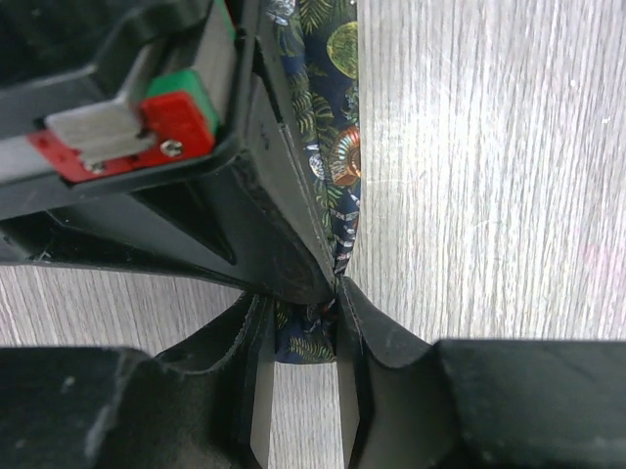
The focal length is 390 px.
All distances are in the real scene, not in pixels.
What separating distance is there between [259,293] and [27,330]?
0.121 m

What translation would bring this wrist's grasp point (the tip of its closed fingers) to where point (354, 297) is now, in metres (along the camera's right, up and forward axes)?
(0.015, 0.000, -0.035)

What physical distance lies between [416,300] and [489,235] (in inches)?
1.49

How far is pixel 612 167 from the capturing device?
0.453ft

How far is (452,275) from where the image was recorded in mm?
152

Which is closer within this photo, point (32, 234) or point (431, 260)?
point (32, 234)

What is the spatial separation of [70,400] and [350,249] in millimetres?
117

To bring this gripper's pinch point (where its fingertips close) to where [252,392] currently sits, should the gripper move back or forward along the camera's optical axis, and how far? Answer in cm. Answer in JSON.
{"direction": "back", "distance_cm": 6.8}

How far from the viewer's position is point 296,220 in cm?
8.5

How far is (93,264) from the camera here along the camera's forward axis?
0.089 m

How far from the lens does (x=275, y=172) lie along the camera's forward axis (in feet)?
0.232

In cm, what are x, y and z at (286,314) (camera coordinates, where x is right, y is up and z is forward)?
(-1.0, -2.8, 13.8)

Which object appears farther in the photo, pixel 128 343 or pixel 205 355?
pixel 128 343

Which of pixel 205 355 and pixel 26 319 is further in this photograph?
pixel 26 319

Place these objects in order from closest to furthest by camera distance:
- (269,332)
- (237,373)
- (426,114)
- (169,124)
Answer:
1. (169,124)
2. (237,373)
3. (269,332)
4. (426,114)

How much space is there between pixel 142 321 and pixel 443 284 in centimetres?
12.6

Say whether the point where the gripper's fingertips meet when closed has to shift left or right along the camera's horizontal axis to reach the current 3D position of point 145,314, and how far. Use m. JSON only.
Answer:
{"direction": "left", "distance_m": 0.068}

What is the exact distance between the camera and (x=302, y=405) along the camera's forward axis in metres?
0.172

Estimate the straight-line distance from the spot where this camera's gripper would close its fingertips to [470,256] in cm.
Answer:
6.5

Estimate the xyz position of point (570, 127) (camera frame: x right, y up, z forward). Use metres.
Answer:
(0.091, 0.039, 0.135)

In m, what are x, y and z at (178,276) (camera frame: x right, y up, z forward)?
(-0.035, -0.010, 0.100)

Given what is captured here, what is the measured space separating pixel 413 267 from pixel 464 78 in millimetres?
71

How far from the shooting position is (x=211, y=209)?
0.081 meters

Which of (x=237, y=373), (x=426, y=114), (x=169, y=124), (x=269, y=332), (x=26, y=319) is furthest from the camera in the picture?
(x=26, y=319)

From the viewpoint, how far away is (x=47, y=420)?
1.18 inches

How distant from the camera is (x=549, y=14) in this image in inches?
4.92

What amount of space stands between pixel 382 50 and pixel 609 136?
0.284 ft
